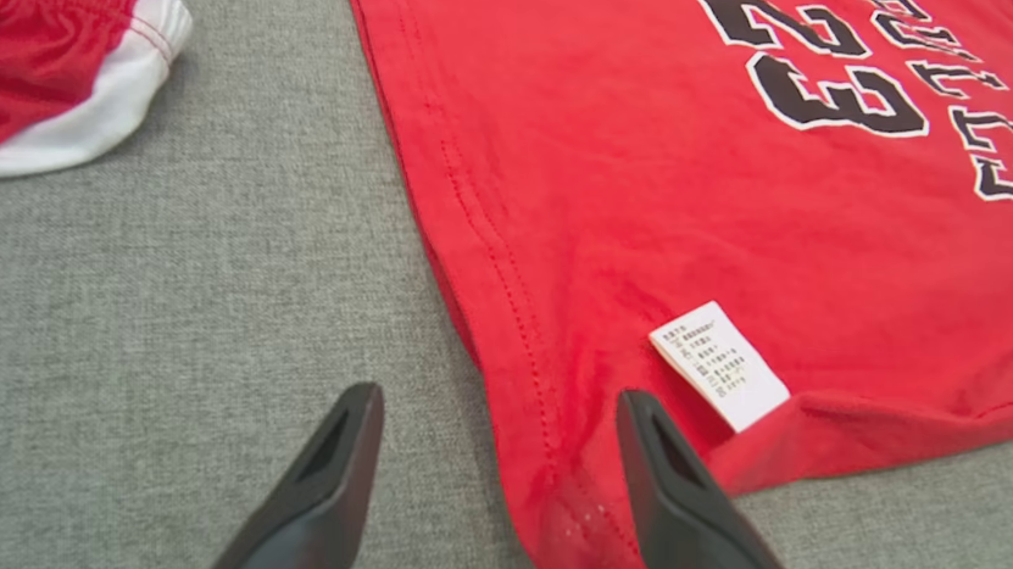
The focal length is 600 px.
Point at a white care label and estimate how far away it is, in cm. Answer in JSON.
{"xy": [719, 364], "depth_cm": 13.6}
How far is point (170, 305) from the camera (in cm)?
13.0
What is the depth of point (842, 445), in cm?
14.6
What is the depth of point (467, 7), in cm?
19.6
